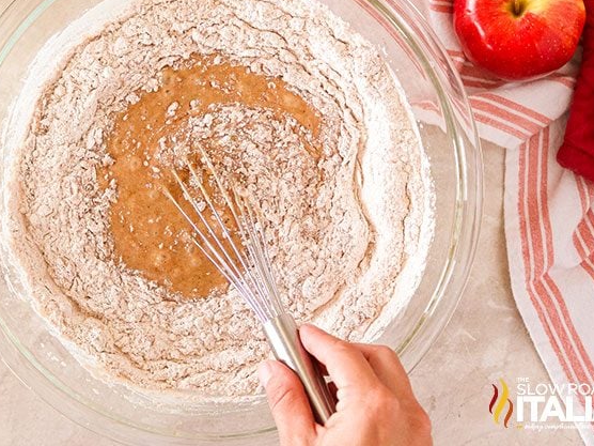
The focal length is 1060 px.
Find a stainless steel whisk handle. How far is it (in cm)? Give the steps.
Position in the image: (299, 364)
Opposite edges: (272, 318), (330, 415)
Span in the image = sqrt((330 - 272)**2 + (415 - 318)**2) = 113 px
Physical span ~ 5.9 cm
Distance from the camera = focal length * physical span / span in the image = 1060 * 5.9 / 113 = 55.3 cm
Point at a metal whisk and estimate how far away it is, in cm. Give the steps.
Position in the image: (250, 273)
Opposite edges: (186, 159), (327, 418)
Span in the image = sqrt((327 - 186)**2 + (418 - 159)**2) = 295 px
Physical span ~ 18.1 cm
Distance from the camera = focal length * physical span / span in the image = 1060 * 18.1 / 295 = 65.0 cm
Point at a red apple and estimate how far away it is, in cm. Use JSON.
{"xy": [518, 14], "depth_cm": 67.0}
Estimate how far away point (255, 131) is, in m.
0.67
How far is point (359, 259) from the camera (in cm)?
67.6
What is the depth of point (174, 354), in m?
0.67
